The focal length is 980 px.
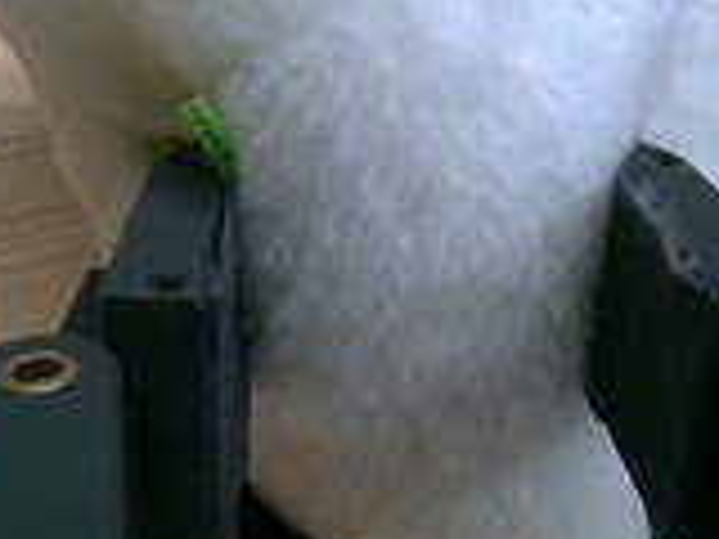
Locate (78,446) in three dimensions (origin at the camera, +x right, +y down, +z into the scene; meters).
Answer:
(-0.019, 0.012, 0.064)

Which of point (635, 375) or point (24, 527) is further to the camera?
point (635, 375)

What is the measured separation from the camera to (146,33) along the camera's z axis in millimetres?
92

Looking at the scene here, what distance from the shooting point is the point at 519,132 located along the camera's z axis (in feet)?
0.330

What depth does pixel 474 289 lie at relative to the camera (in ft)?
0.305

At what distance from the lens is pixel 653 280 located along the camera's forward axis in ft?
0.270

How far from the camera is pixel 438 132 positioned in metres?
0.102

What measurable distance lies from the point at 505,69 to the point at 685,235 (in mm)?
30

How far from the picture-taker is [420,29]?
0.328 feet

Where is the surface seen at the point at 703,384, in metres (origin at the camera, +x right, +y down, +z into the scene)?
(0.026, 0.009, 0.076)

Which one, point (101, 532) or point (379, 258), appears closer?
point (101, 532)

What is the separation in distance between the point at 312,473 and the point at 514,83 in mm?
47

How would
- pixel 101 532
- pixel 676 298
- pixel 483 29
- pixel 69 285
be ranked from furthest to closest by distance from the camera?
pixel 69 285 > pixel 483 29 > pixel 676 298 > pixel 101 532

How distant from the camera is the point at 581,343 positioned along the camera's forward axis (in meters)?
0.098

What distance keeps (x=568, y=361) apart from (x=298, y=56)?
40 mm

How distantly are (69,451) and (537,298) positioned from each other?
4.7 cm

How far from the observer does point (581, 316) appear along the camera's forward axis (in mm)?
97

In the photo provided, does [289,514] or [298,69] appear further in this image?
[289,514]

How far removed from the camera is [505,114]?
0.102m

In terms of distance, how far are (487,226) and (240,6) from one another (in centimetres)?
3.4

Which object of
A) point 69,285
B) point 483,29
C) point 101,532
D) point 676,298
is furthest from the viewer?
point 69,285

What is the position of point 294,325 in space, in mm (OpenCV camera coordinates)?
(-6, 5, 94)
